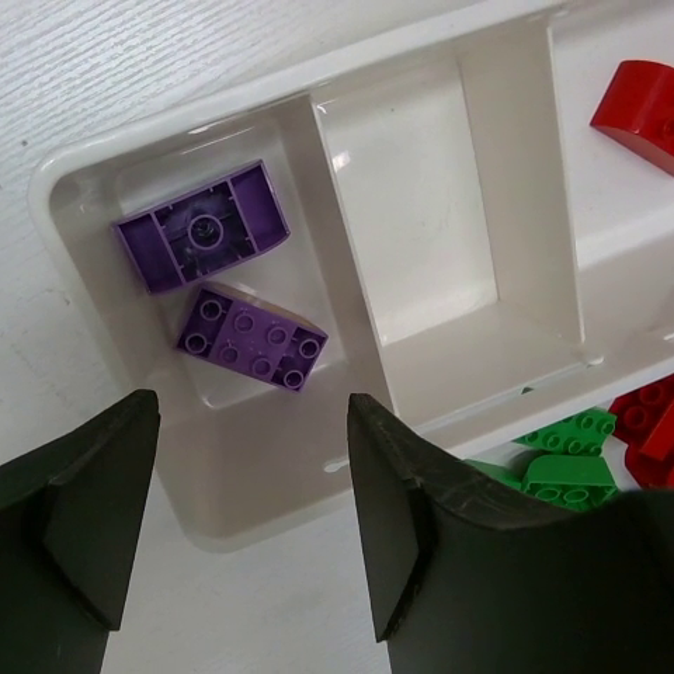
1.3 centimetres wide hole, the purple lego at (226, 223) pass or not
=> No.
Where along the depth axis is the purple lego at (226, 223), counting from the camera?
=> Roughly 20.8 centimetres.
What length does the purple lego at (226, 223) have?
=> Roughly 6.0 centimetres.
